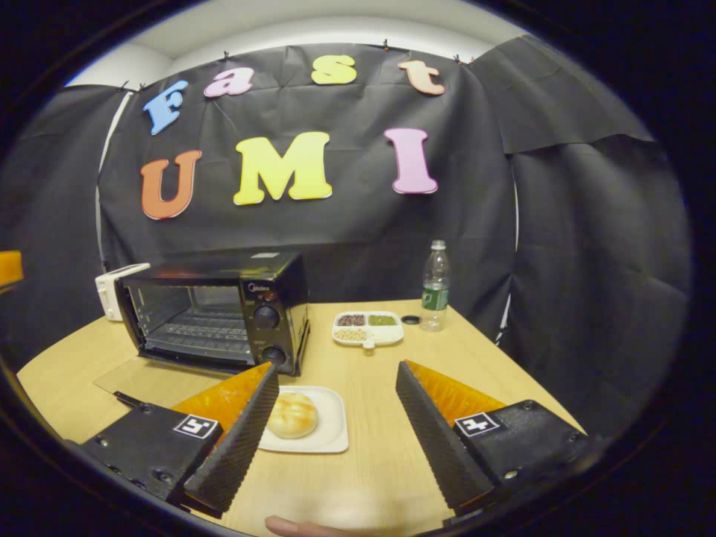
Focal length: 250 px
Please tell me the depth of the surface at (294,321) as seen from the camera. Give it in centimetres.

About 36 cm.

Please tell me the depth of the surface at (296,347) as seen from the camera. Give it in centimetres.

About 35 cm.

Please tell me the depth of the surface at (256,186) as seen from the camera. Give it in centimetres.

About 72 cm.

